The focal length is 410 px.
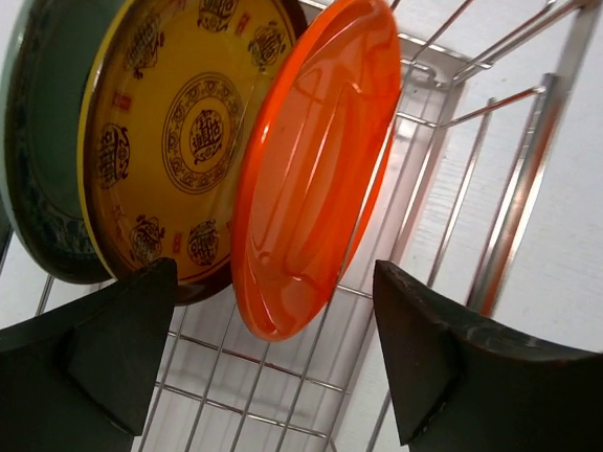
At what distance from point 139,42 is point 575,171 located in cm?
29.2

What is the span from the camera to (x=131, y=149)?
0.148 meters

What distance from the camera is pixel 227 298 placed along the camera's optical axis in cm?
27.3

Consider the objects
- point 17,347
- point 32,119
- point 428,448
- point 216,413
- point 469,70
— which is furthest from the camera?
point 216,413

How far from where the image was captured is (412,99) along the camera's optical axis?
0.885ft

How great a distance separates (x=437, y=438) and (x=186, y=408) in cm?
23.3

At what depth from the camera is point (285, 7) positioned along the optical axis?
18.8 centimetres

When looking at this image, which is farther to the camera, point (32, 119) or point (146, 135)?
point (146, 135)

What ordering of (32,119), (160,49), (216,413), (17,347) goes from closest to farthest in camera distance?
(17,347) < (32,119) < (160,49) < (216,413)

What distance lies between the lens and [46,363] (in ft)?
0.230

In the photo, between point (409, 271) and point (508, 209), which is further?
point (409, 271)

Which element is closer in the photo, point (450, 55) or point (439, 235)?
point (450, 55)

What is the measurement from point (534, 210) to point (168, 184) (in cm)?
25.0

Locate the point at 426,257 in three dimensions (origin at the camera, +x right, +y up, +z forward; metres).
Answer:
(0.087, -0.022, 0.289)

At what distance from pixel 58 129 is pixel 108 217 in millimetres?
33

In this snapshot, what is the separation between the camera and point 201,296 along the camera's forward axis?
19.6cm

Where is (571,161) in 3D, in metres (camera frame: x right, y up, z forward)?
(0.188, 0.045, 0.290)

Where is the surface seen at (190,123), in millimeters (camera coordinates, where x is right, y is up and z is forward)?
(-47, 43, 172)

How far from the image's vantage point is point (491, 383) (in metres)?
0.062

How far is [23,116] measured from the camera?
4.33 inches

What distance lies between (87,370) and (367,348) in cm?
23.4

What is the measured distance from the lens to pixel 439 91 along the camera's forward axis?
0.879 feet
